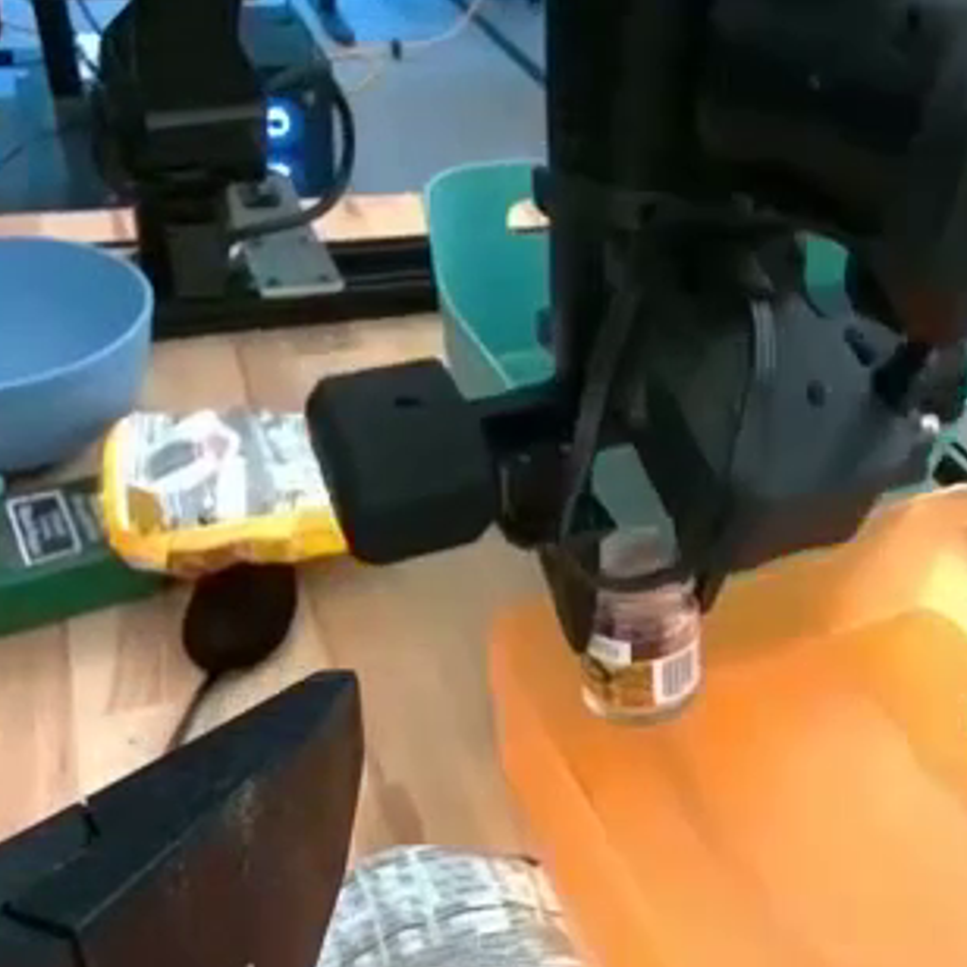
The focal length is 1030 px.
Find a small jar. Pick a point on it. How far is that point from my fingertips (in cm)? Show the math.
Where the fingertips would meet: pixel (699, 724), depth ~ 10.9 cm
Small jar: pixel (645, 651), depth ~ 33.0 cm
Ahead = object depth - fingertip depth = 33.0 - 10.9 = 22.1 cm
Right of the fingertips ~ 0.4 cm
Down from the fingertips ~ 1.4 cm
Total distance = sqrt(ahead**2 + right**2 + down**2) = sqrt(22.1**2 + 0.4**2 + 1.4**2) = 22.1 cm
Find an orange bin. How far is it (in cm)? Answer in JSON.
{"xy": [770, 839], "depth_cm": 38.7}
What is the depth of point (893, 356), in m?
0.232
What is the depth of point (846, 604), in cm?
47.4
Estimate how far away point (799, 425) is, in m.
0.222
